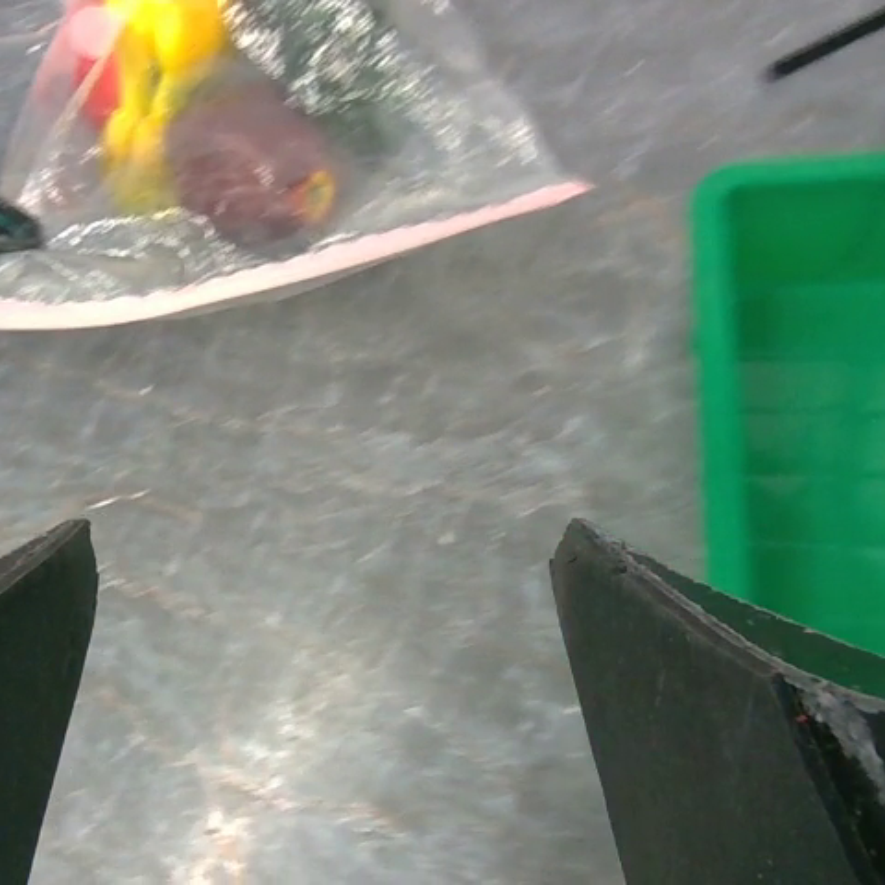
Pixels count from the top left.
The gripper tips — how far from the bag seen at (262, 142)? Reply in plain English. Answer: The distance separating the bag seen at (262, 142) from the fingertips is 26.7cm.
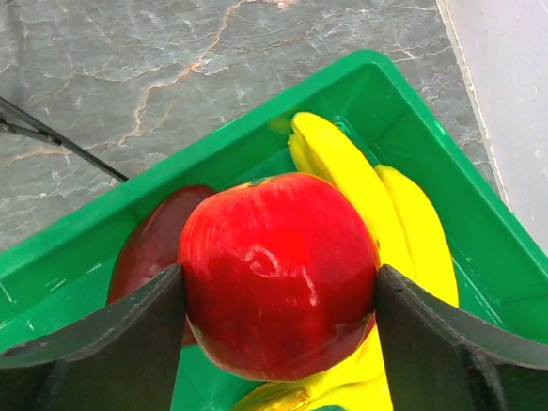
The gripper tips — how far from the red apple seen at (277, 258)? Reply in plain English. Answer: The distance separating the red apple seen at (277, 258) from the fingertips is 2.8cm.
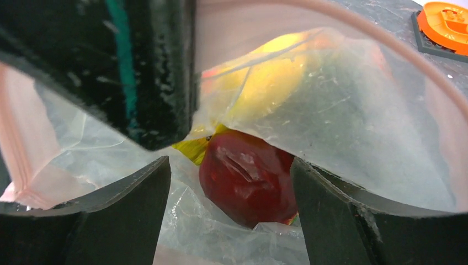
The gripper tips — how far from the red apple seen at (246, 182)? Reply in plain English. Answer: The distance separating the red apple seen at (246, 182) from the fingertips is 1.9cm.
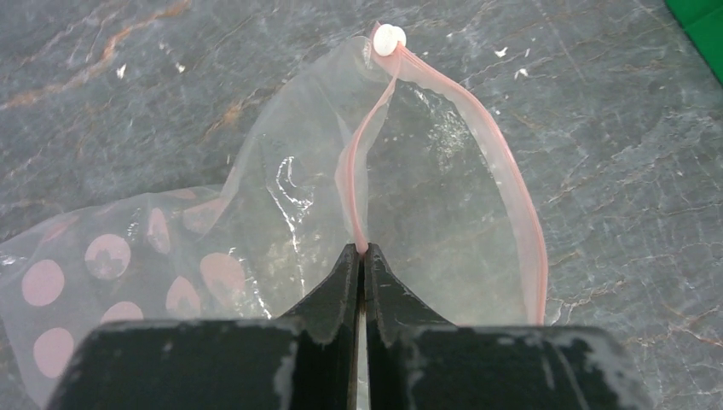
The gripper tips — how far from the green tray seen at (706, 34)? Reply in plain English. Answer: The distance separating the green tray seen at (706, 34) from the fingertips is 36.4cm.
